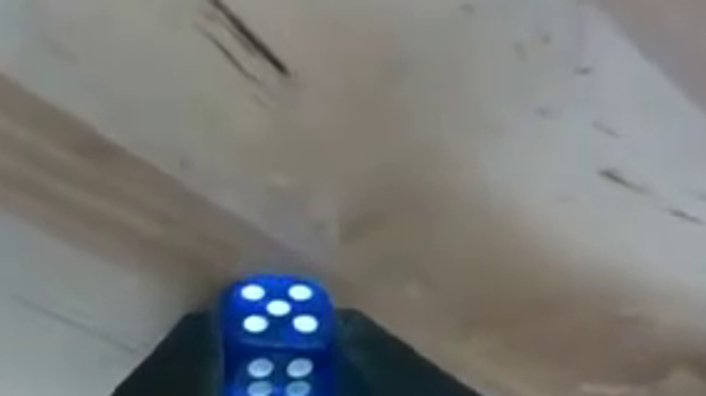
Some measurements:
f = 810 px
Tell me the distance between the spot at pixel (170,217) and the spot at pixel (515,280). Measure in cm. approx. 4.6 centimetres
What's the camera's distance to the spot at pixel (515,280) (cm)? approx. 11.1 centimetres
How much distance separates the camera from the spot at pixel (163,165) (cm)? approx. 9.0 centimetres
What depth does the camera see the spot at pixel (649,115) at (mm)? approx. 102 millimetres
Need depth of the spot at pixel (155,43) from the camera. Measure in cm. approx. 8.2 centimetres
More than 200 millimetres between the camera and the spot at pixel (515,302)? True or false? false
